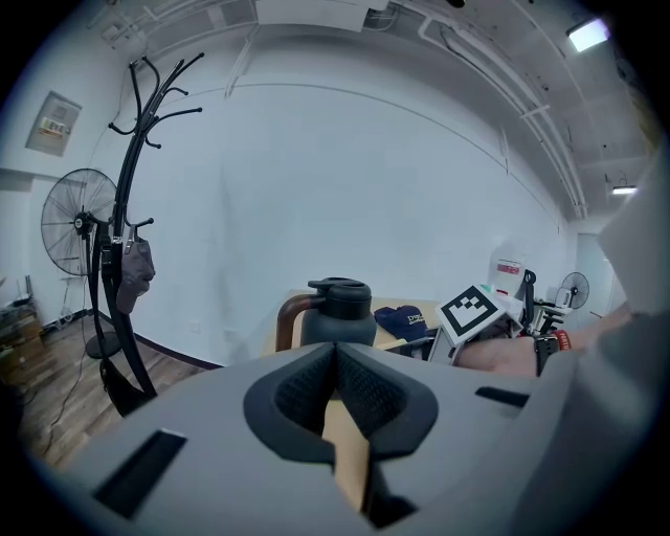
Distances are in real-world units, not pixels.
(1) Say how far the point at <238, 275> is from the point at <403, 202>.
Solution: Roughly 115.1 cm in a straight line.
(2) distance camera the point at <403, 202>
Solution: Somewhere near 96.2 cm.
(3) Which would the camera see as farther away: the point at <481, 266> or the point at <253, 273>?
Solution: The farther one is the point at <481, 266>.
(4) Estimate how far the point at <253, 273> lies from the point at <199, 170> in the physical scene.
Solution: About 79.7 cm, straight-line.
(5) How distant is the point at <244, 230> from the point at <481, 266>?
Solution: About 188.1 cm, straight-line.
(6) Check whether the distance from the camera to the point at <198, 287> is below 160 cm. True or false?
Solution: true
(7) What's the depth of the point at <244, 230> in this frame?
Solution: Somewhere near 86.0 cm.
